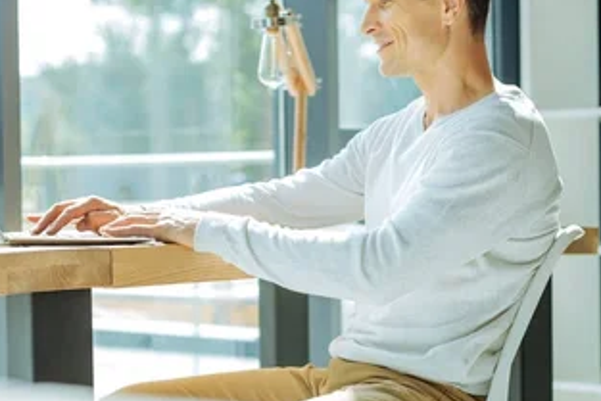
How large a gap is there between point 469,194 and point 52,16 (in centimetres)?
148

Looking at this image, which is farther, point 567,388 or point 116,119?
point 567,388

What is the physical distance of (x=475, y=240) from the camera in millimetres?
1786

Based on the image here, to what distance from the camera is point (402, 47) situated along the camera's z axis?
6.92 feet

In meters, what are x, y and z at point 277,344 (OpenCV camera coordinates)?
(-0.04, 0.27, 2.50)

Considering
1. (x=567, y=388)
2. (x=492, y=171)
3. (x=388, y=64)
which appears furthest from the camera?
(x=567, y=388)

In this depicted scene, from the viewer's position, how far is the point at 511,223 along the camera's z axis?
1827mm

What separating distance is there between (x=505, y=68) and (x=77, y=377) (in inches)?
112

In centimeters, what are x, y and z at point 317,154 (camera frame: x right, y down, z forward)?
(5, -12, 364)

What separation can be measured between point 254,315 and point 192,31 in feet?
2.46

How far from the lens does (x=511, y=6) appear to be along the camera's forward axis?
4.30m

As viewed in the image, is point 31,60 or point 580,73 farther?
point 580,73

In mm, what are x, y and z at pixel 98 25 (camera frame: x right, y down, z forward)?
(-463, -402, 3100)

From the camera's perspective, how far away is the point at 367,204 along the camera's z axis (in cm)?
222

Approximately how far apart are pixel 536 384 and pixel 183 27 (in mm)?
1539

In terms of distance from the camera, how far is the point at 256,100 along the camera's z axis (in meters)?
3.55

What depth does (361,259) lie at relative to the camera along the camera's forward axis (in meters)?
1.77

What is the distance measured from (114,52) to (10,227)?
20.8 inches

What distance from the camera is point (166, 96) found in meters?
3.28

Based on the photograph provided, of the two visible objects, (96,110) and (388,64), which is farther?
(96,110)

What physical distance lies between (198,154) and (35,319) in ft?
5.75

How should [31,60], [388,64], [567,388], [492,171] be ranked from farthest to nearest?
[567,388] > [31,60] > [388,64] > [492,171]

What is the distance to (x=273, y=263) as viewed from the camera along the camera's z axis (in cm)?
180
